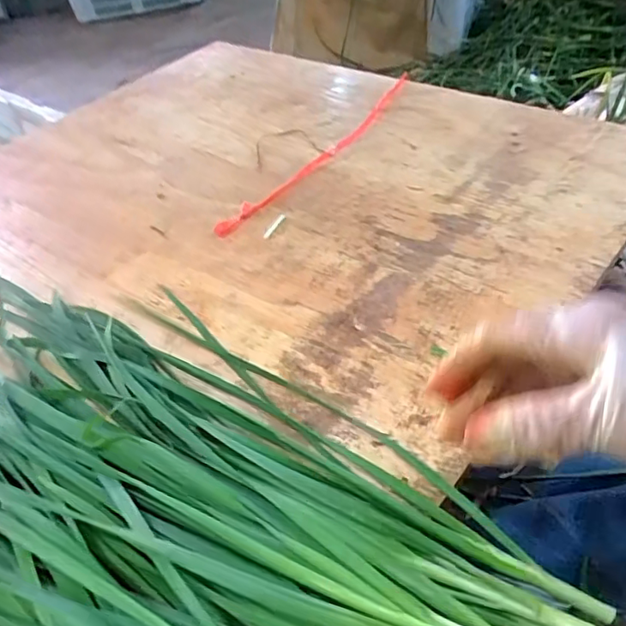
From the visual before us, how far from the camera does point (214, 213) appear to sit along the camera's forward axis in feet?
1.591

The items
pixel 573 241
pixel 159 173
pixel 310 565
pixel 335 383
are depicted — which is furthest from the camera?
pixel 159 173

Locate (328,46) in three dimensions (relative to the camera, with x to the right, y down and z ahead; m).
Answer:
(0.048, -0.796, 1.729)

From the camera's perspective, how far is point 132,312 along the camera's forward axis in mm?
410

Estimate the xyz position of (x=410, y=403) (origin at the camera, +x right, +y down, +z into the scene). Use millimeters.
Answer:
(56, 52, 326)

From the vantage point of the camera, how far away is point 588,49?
4.584ft

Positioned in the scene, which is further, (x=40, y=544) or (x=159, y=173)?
(x=159, y=173)

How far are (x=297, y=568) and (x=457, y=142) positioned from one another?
0.421 meters

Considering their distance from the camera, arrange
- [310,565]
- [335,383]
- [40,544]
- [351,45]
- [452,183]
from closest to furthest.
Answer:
1. [310,565]
2. [40,544]
3. [335,383]
4. [452,183]
5. [351,45]

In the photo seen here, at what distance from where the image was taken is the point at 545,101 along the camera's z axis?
143.2 centimetres

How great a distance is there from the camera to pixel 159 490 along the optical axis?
268 mm

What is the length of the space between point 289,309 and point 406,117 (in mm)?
286

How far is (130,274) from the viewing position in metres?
0.443

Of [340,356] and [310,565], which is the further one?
[340,356]

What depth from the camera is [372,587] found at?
212 millimetres

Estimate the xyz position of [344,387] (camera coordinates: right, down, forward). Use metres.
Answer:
(0.019, 0.045, 0.342)

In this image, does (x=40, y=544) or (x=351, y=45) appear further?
(x=351, y=45)

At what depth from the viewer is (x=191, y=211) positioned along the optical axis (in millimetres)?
495

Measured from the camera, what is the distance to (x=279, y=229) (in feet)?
1.522

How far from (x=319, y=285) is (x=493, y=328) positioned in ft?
0.626

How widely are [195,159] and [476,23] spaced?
1.280 meters

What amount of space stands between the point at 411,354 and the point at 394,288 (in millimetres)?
61

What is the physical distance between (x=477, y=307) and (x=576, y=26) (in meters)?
1.368
